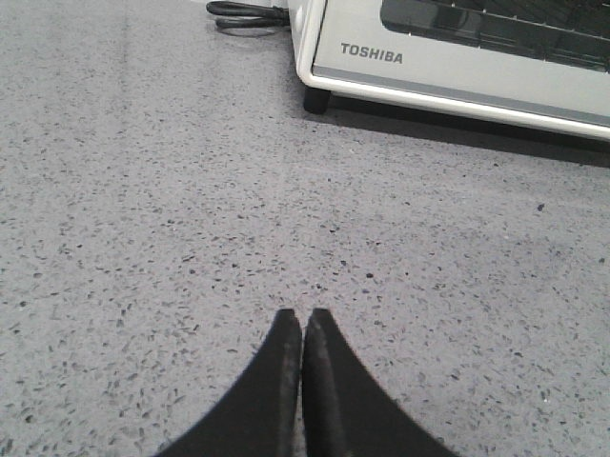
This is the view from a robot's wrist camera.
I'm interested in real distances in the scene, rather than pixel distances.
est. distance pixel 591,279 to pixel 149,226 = 20 cm.
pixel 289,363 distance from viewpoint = 9 cm.
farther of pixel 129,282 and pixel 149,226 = Pixel 149,226.
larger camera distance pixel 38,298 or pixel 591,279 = Pixel 591,279.
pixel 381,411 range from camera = 7 cm.
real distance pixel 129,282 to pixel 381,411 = 12 cm.
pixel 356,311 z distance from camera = 18 cm.
